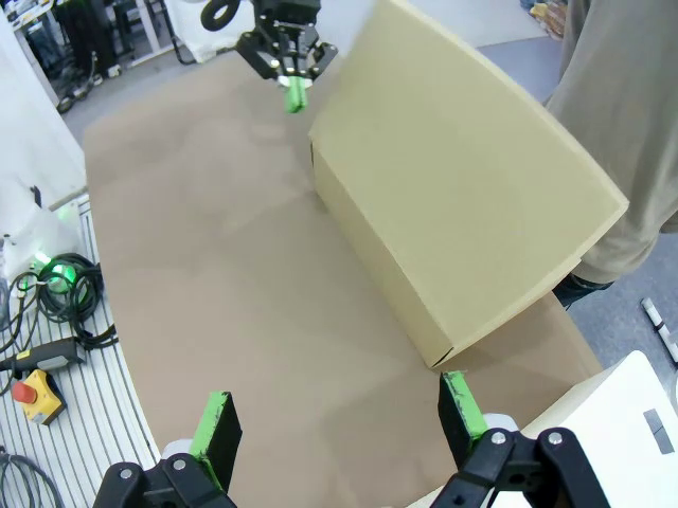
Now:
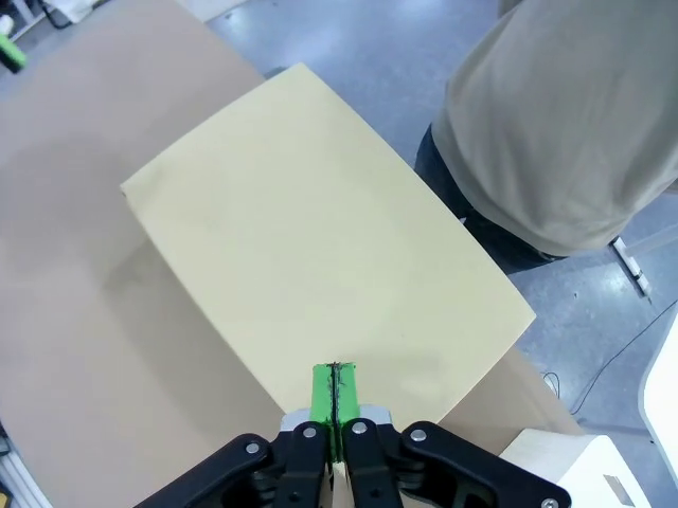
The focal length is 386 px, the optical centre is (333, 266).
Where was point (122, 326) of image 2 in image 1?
[270, 231]
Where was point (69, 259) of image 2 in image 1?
[229, 178]
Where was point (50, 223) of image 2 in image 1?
[214, 151]
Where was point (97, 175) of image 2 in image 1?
[270, 126]
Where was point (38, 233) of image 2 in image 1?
[200, 156]
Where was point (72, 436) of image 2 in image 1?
[179, 316]
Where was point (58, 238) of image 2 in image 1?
[221, 162]
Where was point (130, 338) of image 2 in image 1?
[276, 241]
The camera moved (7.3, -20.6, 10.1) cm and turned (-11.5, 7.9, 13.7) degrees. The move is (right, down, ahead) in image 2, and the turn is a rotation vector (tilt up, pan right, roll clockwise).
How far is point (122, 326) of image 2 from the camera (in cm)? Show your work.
In image 1: (270, 231)
Lens distortion: too large to triangulate
Depth by eye ≈ 43.6 cm
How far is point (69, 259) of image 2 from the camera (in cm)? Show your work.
In image 1: (229, 178)
Lens distortion: too large to triangulate
Depth by eye ≈ 46.8 cm
